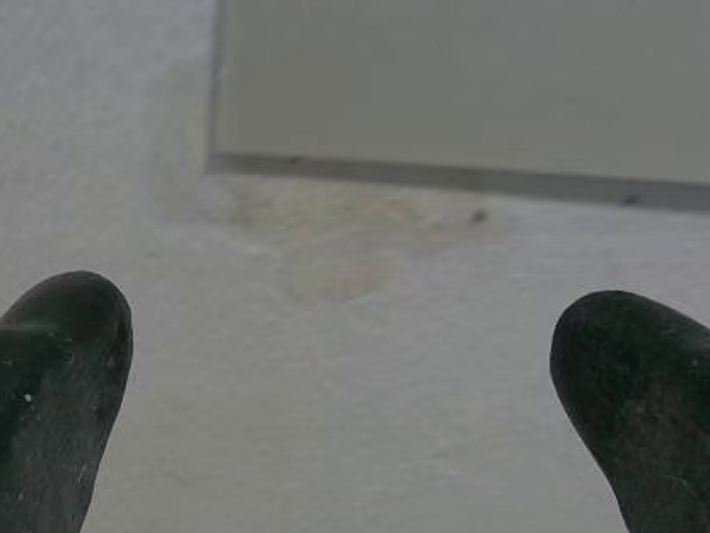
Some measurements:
range to the spot at (203, 289) (mm)	190
range to the spot at (297, 229) (mm)	187
range to the spot at (364, 463) (mm)	233
range to the spot at (459, 287) (mm)	205
range to the spot at (11, 487) (mm)	60
range to the spot at (384, 381) (mm)	218
